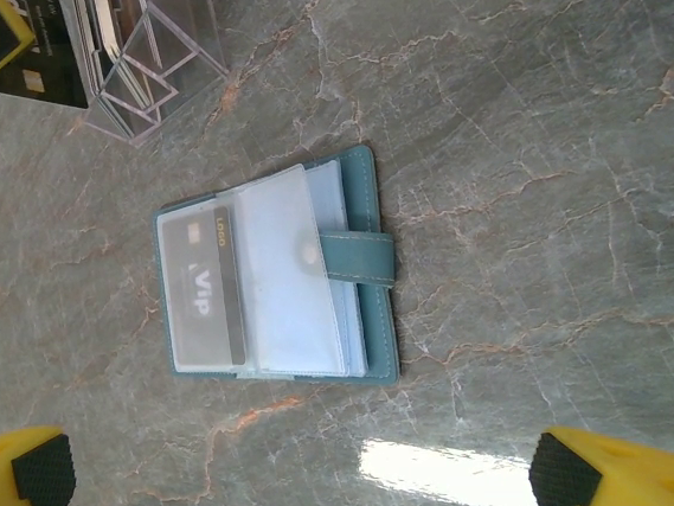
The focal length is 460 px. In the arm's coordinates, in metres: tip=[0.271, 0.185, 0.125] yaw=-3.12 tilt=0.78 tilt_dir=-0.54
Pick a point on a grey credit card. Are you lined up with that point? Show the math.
Grey credit card: at (198, 256)
Going straight down, the gripper lands at: (485, 350)
Offset right in the picture ≈ -0.153 m
Offset up in the picture ≈ 0.033 m
Picture right, in the arm's axes = (cos(yaw), sin(yaw)) = (cos(-3.12), sin(-3.12)) = (-1.000, -0.022)
Picture up, in the arm's axes = (-sin(yaw), cos(yaw)) = (0.022, -1.000)
Move = offset right · picture right + offset up · picture up = -0.153 · (-1.000, -0.022) + 0.033 · (0.022, -1.000) = (0.154, -0.030) m
Target = tip + move = (0.271, 0.185) + (0.154, -0.030) = (0.425, 0.155) m
Length of the move = √(0.154² + (-0.030)²) = 0.157 m
Lined up (within 0.02 m)? 0.157 ≥ 0.02, so no
